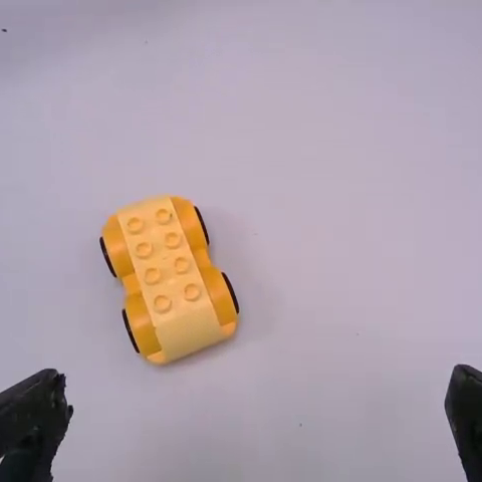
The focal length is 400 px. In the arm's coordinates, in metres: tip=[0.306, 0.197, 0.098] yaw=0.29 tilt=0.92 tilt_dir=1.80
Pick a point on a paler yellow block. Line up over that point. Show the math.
Paler yellow block: pixel (180, 308)
Where the gripper would land: (236, 419)
Gap right in the picture: about -0.031 m
Gap up in the picture: about 0.049 m
Picture right, in the arm's axes = (cos(yaw), sin(yaw)) = (cos(0.29), sin(0.29)) = (0.958, 0.286)
Picture up, in the arm's axes = (-sin(yaw), cos(yaw)) = (-0.286, 0.958)
Move = gap right * picture right + gap up * picture up = -0.031 * (0.958, 0.286) + 0.049 * (-0.286, 0.958) = (-0.044, 0.038) m
New position = tip + move = (0.306, 0.197) + (-0.044, 0.038) = (0.262, 0.235) m
Distance to move = sqrt((-0.044)^2 + 0.038^2) = 0.058 m
Lined up before the move (within 0.02 m)? 0.058 >= 0.02, so no
